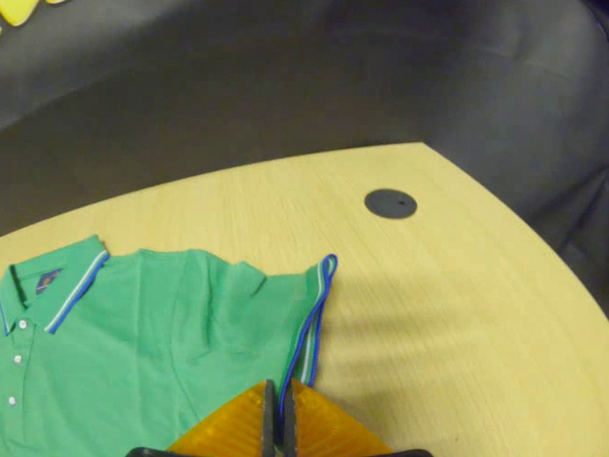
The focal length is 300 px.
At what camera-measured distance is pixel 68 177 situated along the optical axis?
0.286m

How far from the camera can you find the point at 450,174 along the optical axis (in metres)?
0.333

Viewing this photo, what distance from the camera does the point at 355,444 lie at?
7.1cm

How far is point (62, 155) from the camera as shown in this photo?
25.9 cm

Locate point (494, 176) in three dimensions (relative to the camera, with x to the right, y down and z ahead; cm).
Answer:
(30.1, -10.1, 38.5)

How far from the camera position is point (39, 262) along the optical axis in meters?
0.234

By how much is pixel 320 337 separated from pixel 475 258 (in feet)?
0.513

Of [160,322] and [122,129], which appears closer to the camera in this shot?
[160,322]

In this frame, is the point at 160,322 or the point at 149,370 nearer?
the point at 149,370

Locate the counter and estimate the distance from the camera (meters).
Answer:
(472,330), 0.170 meters

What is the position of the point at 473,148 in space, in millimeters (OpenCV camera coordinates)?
(252, -141, 368)

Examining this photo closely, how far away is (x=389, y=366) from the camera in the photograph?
0.514 feet

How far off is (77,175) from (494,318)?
478 millimetres

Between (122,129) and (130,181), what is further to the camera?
(130,181)

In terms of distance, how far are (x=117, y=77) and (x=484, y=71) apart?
439 millimetres

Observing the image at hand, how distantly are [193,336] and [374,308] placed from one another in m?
0.125

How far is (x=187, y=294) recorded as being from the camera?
20.0cm

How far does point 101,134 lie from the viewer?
26.3 cm
